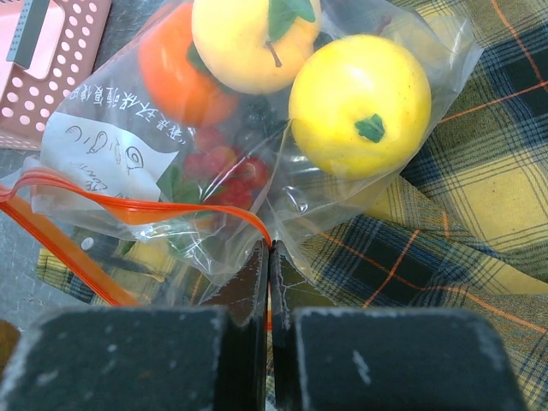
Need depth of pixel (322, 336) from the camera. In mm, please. 32
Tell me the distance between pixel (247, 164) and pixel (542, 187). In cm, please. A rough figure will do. 18
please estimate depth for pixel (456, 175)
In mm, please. 216
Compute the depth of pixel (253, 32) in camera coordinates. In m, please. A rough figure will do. 0.18
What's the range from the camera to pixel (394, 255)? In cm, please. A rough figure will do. 21
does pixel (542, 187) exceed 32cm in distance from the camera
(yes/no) No
